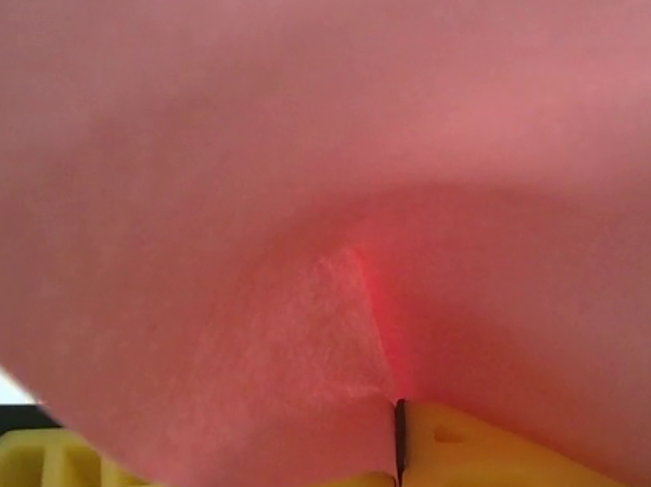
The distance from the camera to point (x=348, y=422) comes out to 0.081 meters.
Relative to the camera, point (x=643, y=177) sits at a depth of 0.063 meters.
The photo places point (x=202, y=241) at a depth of 0.068 meters.
